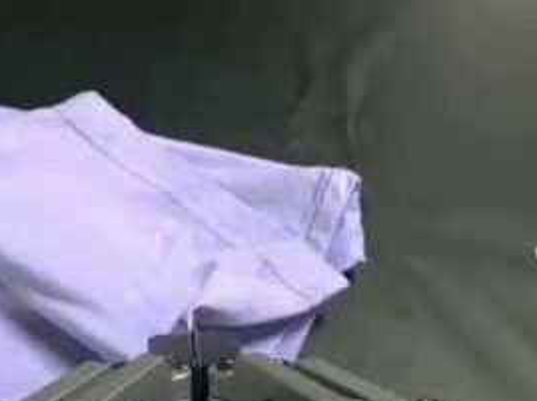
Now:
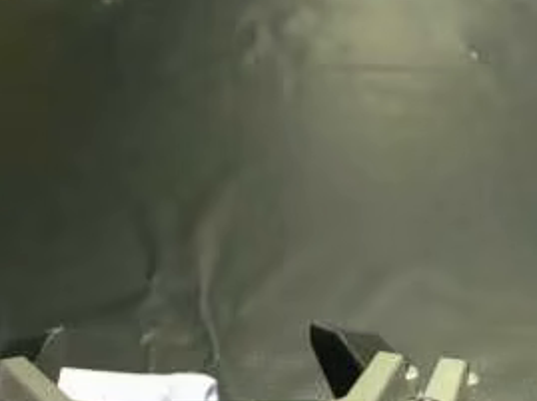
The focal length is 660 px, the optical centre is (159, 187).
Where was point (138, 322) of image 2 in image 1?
[286, 130]
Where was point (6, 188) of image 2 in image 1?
[166, 5]
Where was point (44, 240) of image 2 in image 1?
[200, 53]
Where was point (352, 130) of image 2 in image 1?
[513, 0]
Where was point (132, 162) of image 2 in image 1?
out of view
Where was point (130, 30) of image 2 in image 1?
out of view
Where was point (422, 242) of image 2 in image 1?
out of view
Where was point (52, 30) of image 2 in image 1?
out of view
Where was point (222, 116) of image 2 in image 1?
out of view
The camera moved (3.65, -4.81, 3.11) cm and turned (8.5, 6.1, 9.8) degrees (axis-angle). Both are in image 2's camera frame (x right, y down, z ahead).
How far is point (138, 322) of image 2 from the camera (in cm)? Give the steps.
In image 1: (286, 130)
Lens distortion: small
Without the rotation = (286, 130) rotated by (-8.5, -6.1, -9.8) degrees = (211, 213)
Parallax in y = 213 - 322 = -109 px
Pixels from centre = 213 - 187 = 26 px
Depth = (focal length * move down - pixels from centre * move ahead) / parallax = (660 * (-4.81) - 26 * 3.11) / (-109) = (-3174.6 - 80.86) / (-109) = -3255.46 / (-109) = 29.9 cm
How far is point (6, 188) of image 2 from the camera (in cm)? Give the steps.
In image 1: (166, 5)
Lens distortion: small
Without the rotation = (166, 5) rotated by (-8.5, -6.1, -9.8) degrees = (74, 113)
Parallax in y = 113 - 188 = -75 px
Pixels from centre = 113 - 187 = -74 px
Depth = (focal length * move down - pixels from centre * move ahead) / parallax = (660 * (-4.81) - (-74) * 3.11) / (-75) = (-3174.6 - (-230.14)) / (-75) = -2944.46 / (-75) = 39.3 cm
